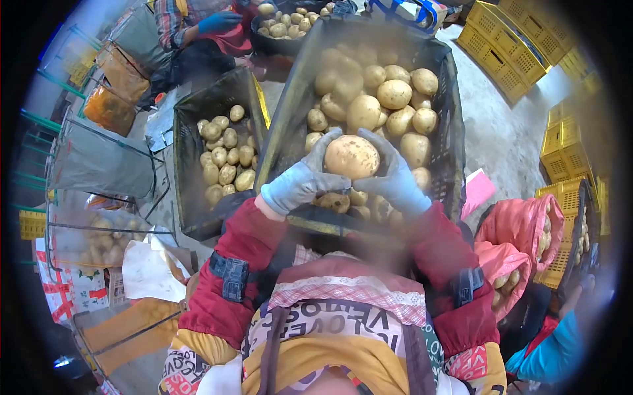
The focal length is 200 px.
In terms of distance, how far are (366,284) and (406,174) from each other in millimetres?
182

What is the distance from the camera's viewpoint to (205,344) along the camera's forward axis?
0.570ft

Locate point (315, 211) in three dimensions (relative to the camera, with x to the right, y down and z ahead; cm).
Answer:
(-0.3, 1.5, 37.2)

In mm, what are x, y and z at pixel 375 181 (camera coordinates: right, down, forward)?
(90, -33, 304)

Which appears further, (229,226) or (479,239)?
(479,239)

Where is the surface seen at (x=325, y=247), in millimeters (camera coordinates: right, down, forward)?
(25, 134, 597)

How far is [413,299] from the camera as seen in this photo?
0.254 m

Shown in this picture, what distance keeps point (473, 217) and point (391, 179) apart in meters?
0.719

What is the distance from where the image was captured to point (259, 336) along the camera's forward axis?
213 millimetres

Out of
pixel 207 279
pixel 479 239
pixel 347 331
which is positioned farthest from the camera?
pixel 479 239

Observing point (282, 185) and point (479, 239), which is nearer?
point (282, 185)

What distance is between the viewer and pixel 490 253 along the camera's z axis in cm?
48.4

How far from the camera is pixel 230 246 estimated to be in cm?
29.3

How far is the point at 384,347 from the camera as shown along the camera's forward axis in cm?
18.2

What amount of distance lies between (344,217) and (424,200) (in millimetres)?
149

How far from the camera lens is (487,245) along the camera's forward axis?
54.3cm

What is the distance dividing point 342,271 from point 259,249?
0.457 ft

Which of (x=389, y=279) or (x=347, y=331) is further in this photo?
(x=389, y=279)

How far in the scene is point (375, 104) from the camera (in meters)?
0.434

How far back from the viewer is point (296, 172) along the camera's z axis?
299 mm

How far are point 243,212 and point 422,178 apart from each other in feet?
1.282

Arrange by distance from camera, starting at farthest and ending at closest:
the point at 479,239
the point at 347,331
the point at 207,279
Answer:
the point at 479,239 > the point at 207,279 > the point at 347,331

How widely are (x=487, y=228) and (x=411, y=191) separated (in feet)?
2.227
